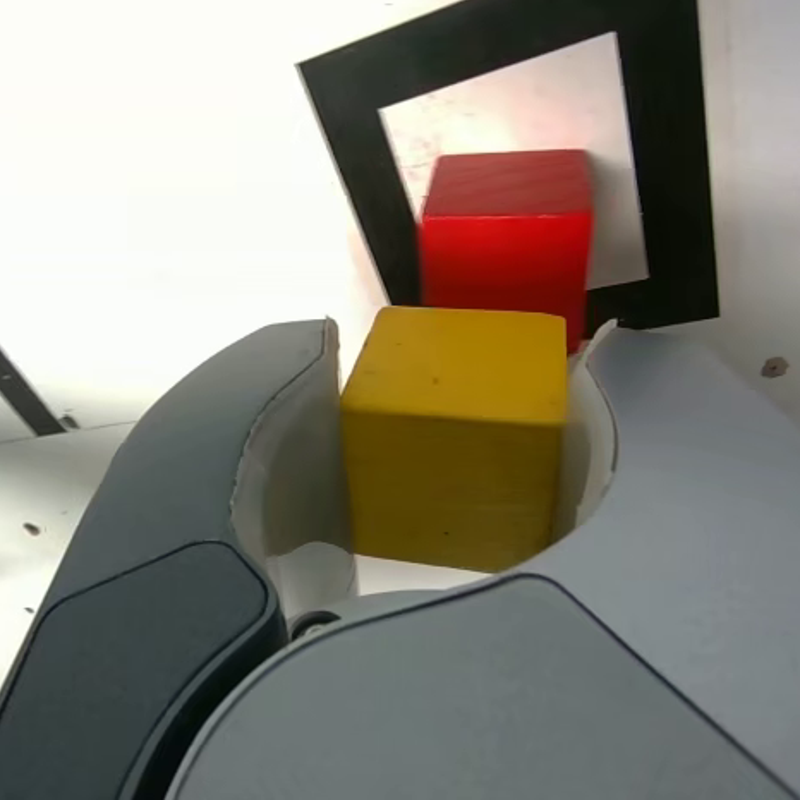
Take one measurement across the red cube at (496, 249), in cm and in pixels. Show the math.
Real size ~ 3.9 cm
Opposite edges: (421, 249), (591, 249)
Size in the image = 591 - 421 = 170 px
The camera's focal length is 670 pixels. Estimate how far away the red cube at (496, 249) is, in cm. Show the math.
Depth = focal length * real size / size in the image = 670 * 3.9 / 170 = 15.4 cm
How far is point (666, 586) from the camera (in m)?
0.06
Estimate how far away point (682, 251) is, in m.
0.19
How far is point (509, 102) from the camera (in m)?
0.18
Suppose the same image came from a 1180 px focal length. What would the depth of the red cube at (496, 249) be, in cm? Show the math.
Depth = focal length * real size / size in the image = 1180 * 3.9 / 170 = 27.1 cm
